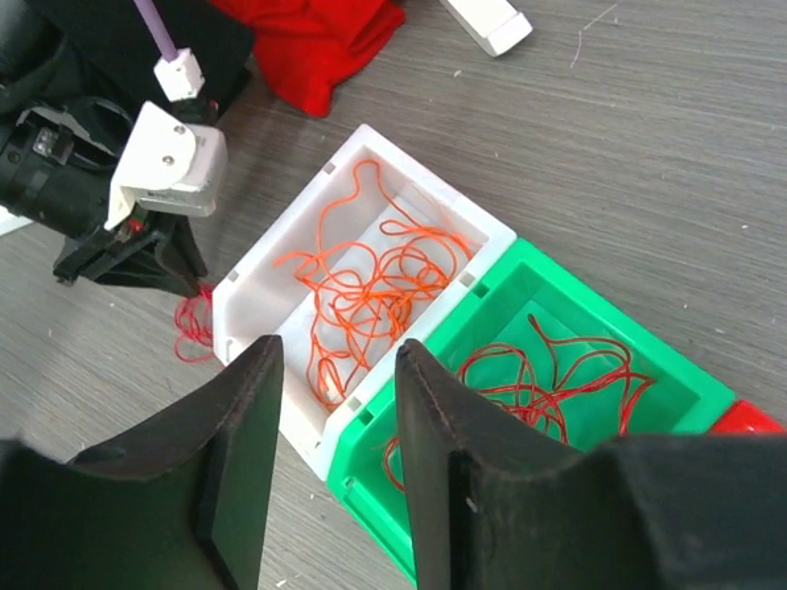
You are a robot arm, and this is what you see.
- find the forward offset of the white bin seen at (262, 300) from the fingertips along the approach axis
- Roughly 6.0 in.
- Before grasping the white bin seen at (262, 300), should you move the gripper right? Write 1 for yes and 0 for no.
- 0
